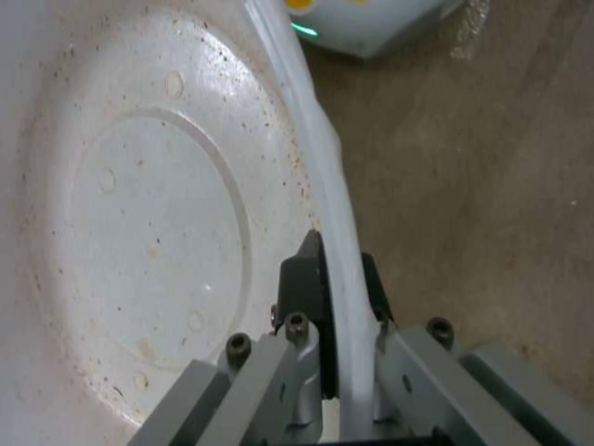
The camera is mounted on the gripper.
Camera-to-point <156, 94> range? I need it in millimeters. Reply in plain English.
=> Approximately 178 millimetres.
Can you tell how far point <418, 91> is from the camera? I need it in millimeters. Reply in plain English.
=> That's 717 millimetres.
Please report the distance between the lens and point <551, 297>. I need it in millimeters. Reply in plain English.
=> Roughly 721 millimetres.
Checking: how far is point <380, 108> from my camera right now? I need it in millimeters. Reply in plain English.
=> Estimated at 746 millimetres.
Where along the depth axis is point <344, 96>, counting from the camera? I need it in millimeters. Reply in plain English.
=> About 763 millimetres from the camera.
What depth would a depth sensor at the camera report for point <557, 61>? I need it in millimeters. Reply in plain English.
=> 656 millimetres, roughly.
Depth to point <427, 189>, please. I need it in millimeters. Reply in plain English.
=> I'd estimate 742 millimetres.
